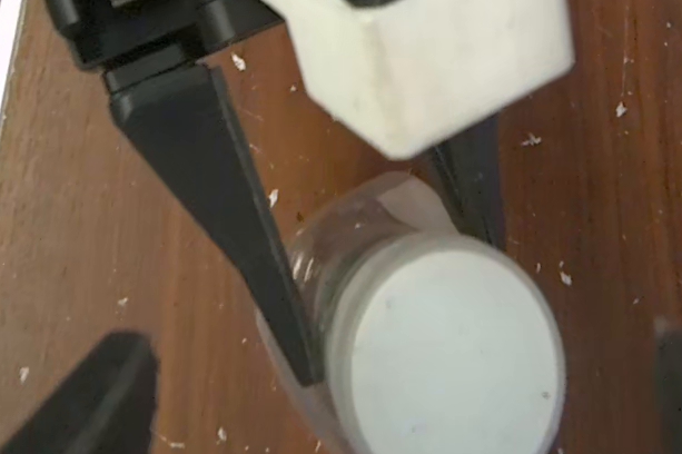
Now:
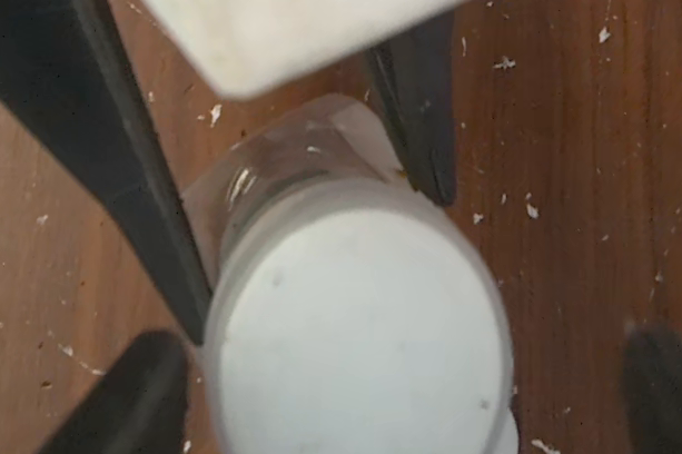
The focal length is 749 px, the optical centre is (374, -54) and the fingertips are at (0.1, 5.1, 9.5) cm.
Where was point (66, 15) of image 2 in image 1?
[216, 115]
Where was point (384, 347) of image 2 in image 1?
[469, 352]
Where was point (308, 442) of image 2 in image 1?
[418, 424]
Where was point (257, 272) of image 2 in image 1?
[372, 301]
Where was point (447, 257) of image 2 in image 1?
[513, 285]
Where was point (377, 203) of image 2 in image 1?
[457, 246]
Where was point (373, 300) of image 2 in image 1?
[459, 317]
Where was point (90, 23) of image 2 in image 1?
[229, 121]
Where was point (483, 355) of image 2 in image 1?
[542, 357]
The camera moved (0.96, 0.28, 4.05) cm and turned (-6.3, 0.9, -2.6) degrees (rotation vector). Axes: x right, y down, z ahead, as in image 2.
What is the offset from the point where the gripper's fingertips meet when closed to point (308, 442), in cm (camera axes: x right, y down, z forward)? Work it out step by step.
Match in image 1: (418, 424)
Lens distortion: small
Without the rotation = (418, 424) rotated by (6.3, -0.9, 2.6) degrees = (385, 316)
Parallax in y = 316 - 442 = -126 px
Pixels from centre = 316 - (-54) = 370 px
Depth = (focal length * move down - pixels from centre * move ahead) / parallax = (749 * 0.28 - 370 * 4.05) / (-126) = (209.72 - 1498.5) / (-126) = -1288.78 / (-126) = 10.2 cm
Right of the camera: about -0.9 cm
Down from the camera: about 6.3 cm
Offset = (right, down, depth) - fingertips = (-0.9, 6.3, 10.2) - (0.1, 5.1, 9.5) = (-1.0, 1.2, 0.7) cm
Is that point where the fingertips would close? maybe
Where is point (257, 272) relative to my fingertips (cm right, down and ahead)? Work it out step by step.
Match in image 1: (372, 301)
Lens distortion: small
Without the rotation = (372, 301) rotated by (6.3, -0.9, 2.6) degrees = (347, 204)
Parallax in x = 347 - 257 = 90 px
Pixels from centre = 347 - 374 = -27 px
Depth = (focal length * move right - pixels from centre * move ahead) / parallax = (749 * 0.96 - (-27) * 4.05) / 90 = (719.04 - (-109.35)) / 90 = 828.39 / 90 = 9.2 cm
Right of the camera: about -1.4 cm
Down from the camera: about 3.7 cm
Offset = (right, down, depth) - fingertips = (-1.4, 3.7, 9.2) - (0.1, 5.1, 9.5) = (-1.5, -1.4, -0.3) cm
Is that point where the fingertips would close? maybe
